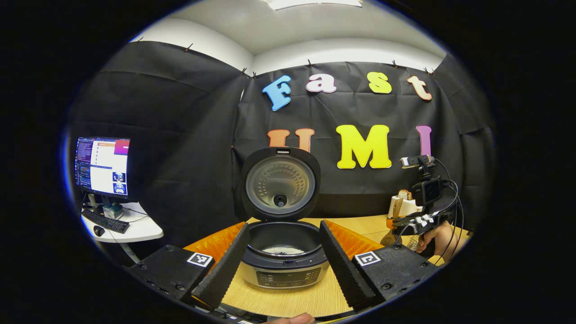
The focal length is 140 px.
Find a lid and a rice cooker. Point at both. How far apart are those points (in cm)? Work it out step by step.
Lid: at (281, 170), depth: about 39.7 cm
Rice cooker: at (285, 261), depth: about 21.6 cm
Offset across the image: about 19.3 cm
Depth offset = 39.7 - 21.6 = 18.1 cm
Distance = sqrt(offset across the image^2 + depth offset^2) = sqrt(19.3^2 + 18.1^2) = 26.5 cm
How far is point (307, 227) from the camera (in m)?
0.377
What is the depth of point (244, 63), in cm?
129.8
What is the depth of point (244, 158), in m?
0.984
